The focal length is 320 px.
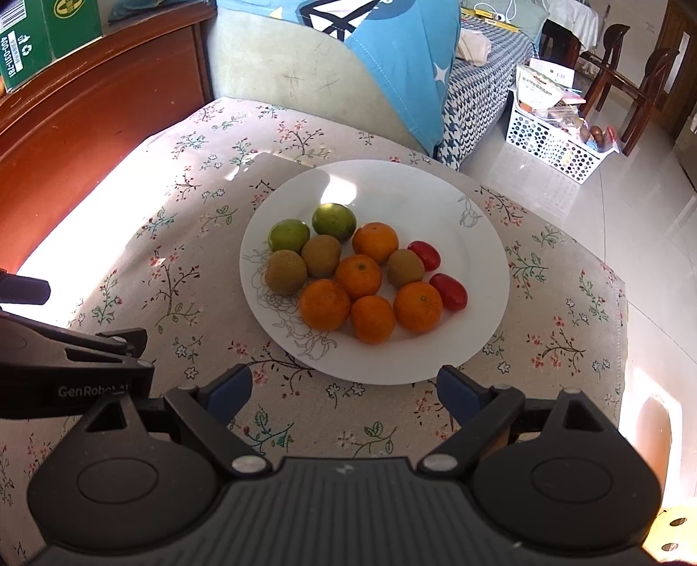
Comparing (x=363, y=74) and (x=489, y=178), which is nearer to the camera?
(x=363, y=74)

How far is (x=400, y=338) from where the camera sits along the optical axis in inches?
8.19

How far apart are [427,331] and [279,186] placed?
185 mm

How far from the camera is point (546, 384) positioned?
0.202m

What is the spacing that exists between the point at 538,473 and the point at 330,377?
162 mm

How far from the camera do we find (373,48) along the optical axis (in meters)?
0.244

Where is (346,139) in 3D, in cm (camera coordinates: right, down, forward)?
(0.4, -16.4, 31.8)

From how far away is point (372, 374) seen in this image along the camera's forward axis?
0.189m

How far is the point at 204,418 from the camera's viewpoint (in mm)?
70

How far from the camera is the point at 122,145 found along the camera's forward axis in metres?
0.301

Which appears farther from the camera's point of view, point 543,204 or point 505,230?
point 543,204

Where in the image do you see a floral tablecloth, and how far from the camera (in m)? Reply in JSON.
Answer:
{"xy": [183, 227], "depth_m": 0.261}

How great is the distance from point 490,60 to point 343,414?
0.821 metres

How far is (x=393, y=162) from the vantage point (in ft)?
0.936

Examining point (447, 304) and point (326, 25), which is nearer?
point (447, 304)

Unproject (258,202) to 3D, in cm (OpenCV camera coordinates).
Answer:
(-7.5, -8.1, 27.4)

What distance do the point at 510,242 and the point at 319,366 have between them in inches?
7.94

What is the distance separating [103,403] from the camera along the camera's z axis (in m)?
0.068
